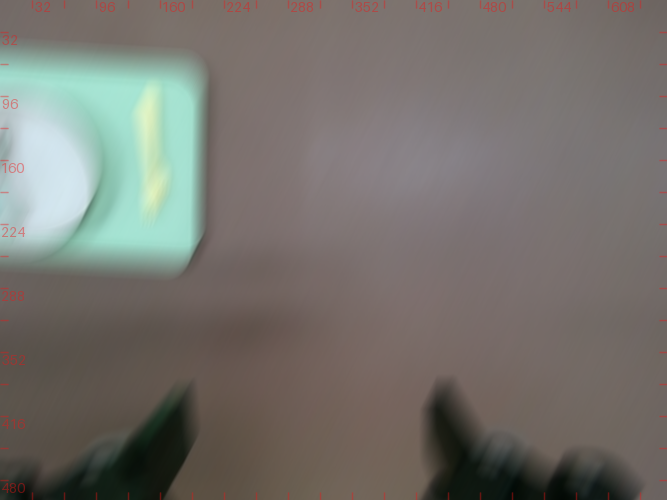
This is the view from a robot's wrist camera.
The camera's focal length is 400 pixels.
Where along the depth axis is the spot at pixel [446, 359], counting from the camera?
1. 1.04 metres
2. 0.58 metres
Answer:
2.
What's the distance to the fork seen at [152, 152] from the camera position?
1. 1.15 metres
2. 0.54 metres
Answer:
2.
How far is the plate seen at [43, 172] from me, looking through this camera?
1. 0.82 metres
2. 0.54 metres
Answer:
2.
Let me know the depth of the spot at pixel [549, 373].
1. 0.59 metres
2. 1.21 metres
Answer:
1.
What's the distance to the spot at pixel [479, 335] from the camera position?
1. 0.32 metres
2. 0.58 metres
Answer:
2.
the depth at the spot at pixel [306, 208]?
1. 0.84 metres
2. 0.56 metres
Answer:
2.
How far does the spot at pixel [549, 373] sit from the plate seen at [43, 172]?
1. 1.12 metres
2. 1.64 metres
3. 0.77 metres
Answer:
3.
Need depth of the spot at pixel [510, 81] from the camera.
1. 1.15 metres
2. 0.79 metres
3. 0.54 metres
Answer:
3.
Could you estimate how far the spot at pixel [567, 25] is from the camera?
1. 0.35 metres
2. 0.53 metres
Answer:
2.
